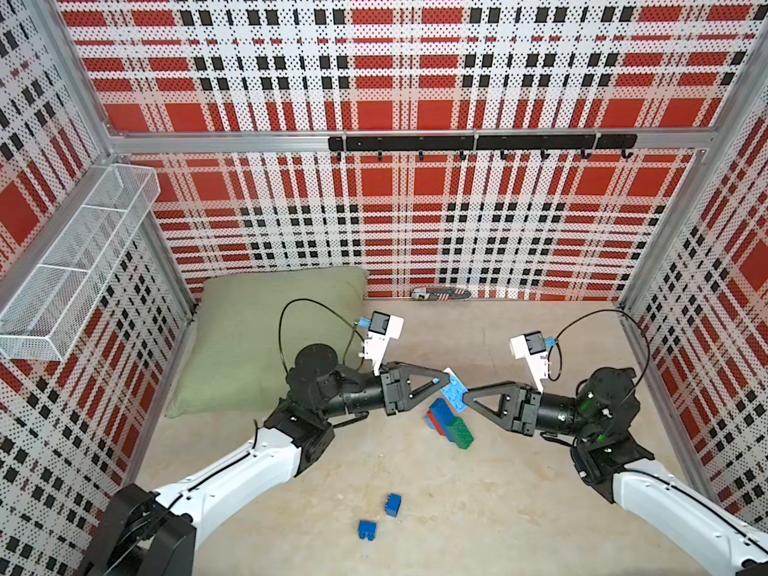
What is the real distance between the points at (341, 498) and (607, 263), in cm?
87.2
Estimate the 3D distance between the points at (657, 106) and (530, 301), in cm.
52.4
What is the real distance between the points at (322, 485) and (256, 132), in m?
0.711
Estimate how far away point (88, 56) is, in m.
0.811
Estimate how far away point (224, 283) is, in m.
1.191
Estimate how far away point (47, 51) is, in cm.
77.5
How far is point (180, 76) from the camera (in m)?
0.837
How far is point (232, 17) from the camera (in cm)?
76.8
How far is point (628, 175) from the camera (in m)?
1.004
